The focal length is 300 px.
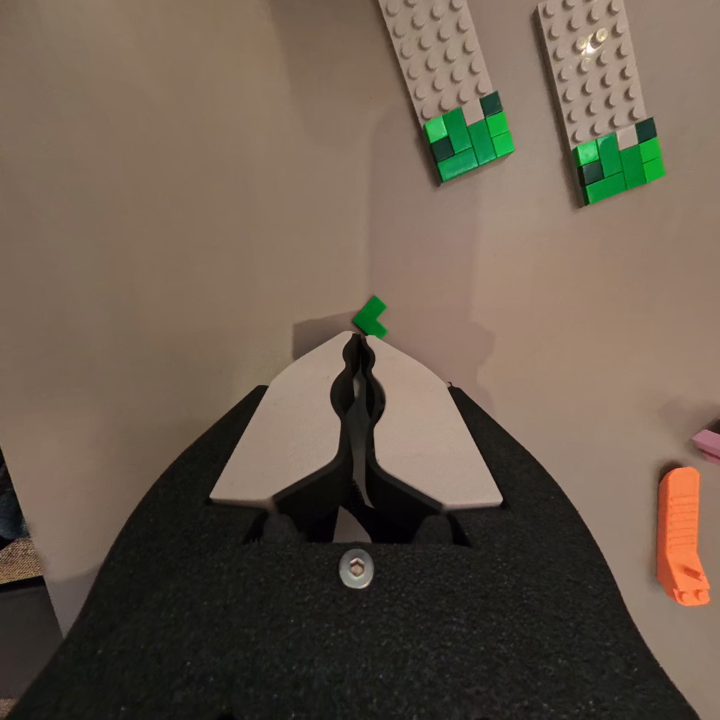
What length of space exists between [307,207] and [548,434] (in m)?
0.161

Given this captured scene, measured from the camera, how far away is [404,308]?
0.144 metres

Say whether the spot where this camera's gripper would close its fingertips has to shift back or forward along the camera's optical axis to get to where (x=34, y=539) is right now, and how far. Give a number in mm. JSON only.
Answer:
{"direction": "forward", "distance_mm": 21}

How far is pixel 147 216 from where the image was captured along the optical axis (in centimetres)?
13.8

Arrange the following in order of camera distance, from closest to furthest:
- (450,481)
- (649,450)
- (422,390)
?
(450,481) < (422,390) < (649,450)

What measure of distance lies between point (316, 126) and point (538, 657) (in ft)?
0.571

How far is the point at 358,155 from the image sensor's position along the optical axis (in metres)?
0.134

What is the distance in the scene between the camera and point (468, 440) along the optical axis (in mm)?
77

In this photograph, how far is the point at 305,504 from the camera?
0.219 ft

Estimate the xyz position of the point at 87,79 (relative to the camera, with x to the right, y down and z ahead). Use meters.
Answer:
(-0.117, -0.120, 0.129)

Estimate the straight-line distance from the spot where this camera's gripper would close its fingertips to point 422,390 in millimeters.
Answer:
56

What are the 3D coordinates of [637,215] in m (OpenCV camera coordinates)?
(0.125, -0.065, 0.136)

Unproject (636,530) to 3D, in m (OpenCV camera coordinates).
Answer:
(0.147, 0.091, 0.161)

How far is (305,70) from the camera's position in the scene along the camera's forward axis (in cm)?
12.8

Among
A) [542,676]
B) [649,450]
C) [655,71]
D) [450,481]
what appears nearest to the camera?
[542,676]

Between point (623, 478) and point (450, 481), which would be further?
point (623, 478)

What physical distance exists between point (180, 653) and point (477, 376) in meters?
0.140

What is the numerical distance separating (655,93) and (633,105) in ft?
0.040

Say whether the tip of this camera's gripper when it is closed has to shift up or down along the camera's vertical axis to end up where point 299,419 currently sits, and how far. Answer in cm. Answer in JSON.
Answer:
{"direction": "down", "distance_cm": 2.6}

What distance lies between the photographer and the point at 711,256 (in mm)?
138

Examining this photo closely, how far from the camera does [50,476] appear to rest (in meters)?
0.159

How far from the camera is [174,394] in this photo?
0.498 ft

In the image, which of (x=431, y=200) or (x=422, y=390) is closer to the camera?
(x=422, y=390)

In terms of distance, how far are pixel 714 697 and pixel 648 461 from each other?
0.159 meters

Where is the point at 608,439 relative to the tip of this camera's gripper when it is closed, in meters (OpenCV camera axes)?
(0.126, 0.050, 0.010)

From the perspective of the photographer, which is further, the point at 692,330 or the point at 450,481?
the point at 692,330

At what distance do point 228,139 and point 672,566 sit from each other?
0.298 meters
